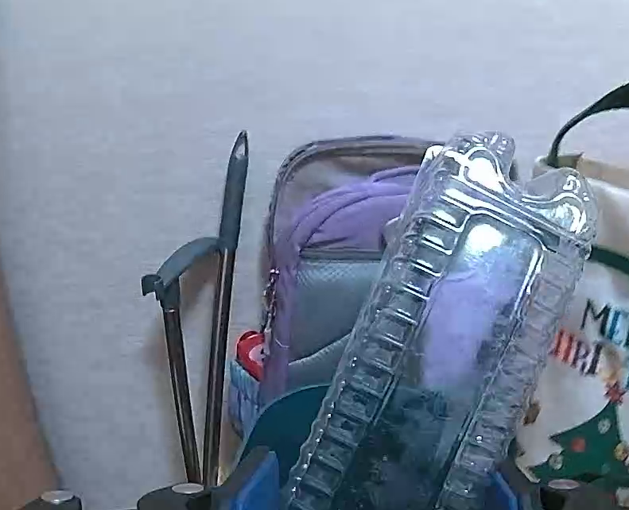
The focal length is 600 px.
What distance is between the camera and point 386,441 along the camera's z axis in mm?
125

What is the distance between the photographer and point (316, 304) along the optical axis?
1.472 feet

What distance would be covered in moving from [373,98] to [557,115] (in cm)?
20.0

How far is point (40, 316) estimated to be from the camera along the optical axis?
686 millimetres

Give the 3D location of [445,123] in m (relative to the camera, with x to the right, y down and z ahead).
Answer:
(0.134, -0.138, 0.600)

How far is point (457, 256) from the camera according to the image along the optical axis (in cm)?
13.1

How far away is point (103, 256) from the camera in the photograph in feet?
2.159

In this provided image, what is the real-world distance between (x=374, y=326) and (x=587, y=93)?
563 millimetres

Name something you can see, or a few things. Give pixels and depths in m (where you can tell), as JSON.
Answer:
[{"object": "dark teal bin", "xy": [287, 423], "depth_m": 0.403}, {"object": "clear ribbed plastic container", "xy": [430, 392]}]

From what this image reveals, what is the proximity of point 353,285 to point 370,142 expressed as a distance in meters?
0.210

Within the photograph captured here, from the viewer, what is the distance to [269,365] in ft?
1.622

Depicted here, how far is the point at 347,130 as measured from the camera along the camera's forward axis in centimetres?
60.4

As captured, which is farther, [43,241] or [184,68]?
[43,241]

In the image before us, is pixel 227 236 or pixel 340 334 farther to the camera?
pixel 227 236

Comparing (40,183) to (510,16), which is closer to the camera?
(510,16)

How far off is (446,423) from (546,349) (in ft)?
0.093

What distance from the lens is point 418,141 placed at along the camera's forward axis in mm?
600

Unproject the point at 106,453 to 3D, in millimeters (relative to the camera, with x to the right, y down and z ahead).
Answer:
(-300, 273, 774)
